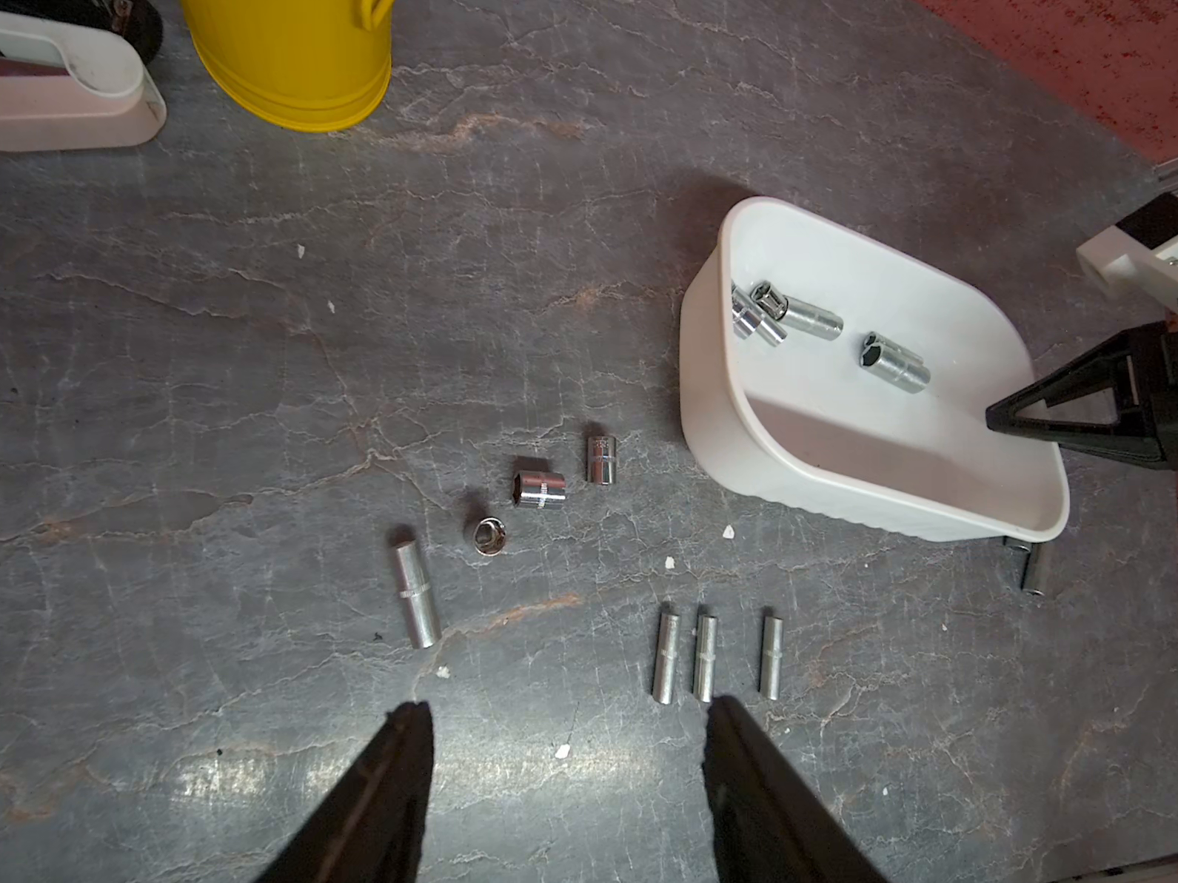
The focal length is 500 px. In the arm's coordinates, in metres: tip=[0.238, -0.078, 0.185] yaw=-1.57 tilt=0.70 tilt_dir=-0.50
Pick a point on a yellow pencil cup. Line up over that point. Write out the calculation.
Yellow pencil cup: pixel (298, 57)
Where the gripper would land: (440, 588)
Offset right in the image ~ -0.072 m
Offset up in the image ~ 0.219 m
Image right, in the arm's axes = (cos(yaw), sin(yaw)) = (cos(-1.57), sin(-1.57)) = (0.001, -1.000)
Image up, in the arm's axes = (-sin(yaw), cos(yaw)) = (1.000, 0.001)
Move = offset right * image right + offset up * image up = -0.072 * (0.001, -1.000) + 0.219 * (1.000, 0.001) = (0.219, 0.072) m
New position = tip + move = (0.238, -0.078) + (0.219, 0.072) = (0.457, -0.006) m
Length of the move = sqrt(0.219**2 + 0.072**2) = 0.231 m
Lined up already (within 0.02 m)? 0.231 >= 0.02, so no
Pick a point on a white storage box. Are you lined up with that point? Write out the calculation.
White storage box: pixel (802, 430)
Where the gripper would land: (440, 588)
Offset right in the image ~ 0.242 m
Offset up in the image ~ 0.087 m
Image right, in the arm's axes = (cos(yaw), sin(yaw)) = (cos(-1.57), sin(-1.57)) = (0.001, -1.000)
Image up, in the arm's axes = (-sin(yaw), cos(yaw)) = (1.000, 0.001)
Move = offset right * image right + offset up * image up = 0.242 * (0.001, -1.000) + 0.087 * (1.000, 0.001) = (0.087, -0.242) m
New position = tip + move = (0.238, -0.078) + (0.087, -0.242) = (0.325, -0.320) m
Length of the move = sqrt(0.087**2 + (-0.242)**2) = 0.257 m
Lined up (within 0.02 m)? 0.257 >= 0.02, so no
